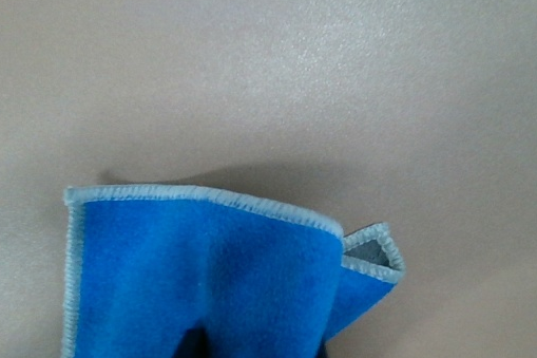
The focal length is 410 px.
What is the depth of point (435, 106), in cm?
17.1
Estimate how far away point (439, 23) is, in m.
0.17
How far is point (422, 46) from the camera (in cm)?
16.6
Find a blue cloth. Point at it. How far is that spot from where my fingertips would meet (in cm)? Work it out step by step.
Where the fingertips would meet: at (255, 347), depth ≈ 16.4 cm
Blue cloth: at (166, 260), depth ≈ 15.3 cm
Ahead = object depth - fingertip depth = 15.3 - 16.4 = -1.1 cm
Right of the fingertips ≈ -3.3 cm
Down from the fingertips ≈ -3.7 cm
Straight-line distance = sqrt(ahead^2 + right^2 + down^2) = sqrt((-1.1)^2 + (-3.3)^2 + (-3.7)^2) = 5.1 cm
